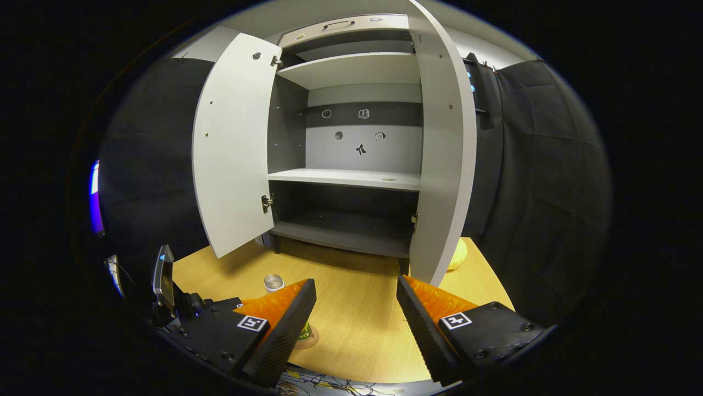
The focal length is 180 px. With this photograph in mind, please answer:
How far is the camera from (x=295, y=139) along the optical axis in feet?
2.081

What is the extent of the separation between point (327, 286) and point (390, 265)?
0.243 m

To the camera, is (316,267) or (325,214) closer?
(316,267)

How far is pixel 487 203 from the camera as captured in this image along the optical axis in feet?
2.741

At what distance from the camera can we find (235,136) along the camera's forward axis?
369mm

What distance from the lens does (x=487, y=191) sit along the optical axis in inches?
32.26

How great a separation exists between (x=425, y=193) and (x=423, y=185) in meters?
0.049

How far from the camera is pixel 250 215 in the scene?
48.1 centimetres

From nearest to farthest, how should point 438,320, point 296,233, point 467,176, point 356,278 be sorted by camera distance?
point 438,320 < point 467,176 < point 356,278 < point 296,233

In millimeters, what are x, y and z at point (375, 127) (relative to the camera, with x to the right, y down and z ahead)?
(87, -322, 605)

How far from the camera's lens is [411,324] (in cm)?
8.7

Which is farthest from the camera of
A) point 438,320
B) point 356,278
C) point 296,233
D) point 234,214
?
point 296,233

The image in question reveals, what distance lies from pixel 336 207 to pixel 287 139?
39.9 cm

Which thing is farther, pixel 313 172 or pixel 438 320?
pixel 313 172

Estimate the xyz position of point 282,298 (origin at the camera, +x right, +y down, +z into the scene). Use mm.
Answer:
(-50, 77, 101)

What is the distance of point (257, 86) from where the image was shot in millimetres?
366

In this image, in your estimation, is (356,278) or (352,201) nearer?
(356,278)

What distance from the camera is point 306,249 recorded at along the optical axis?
2.219 feet

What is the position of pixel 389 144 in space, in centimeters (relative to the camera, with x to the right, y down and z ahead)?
(13.7, -24.3, 61.3)

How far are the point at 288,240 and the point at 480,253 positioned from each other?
0.864 metres

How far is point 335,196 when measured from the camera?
77.7 centimetres

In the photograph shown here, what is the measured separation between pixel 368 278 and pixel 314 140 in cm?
63.4

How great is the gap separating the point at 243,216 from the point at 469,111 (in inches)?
22.51
